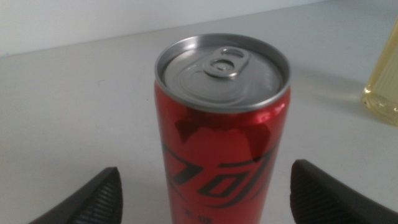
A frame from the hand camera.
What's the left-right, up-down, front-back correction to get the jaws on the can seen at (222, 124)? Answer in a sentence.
Move 0.4 cm right, 3.3 cm up and 1.2 cm back.

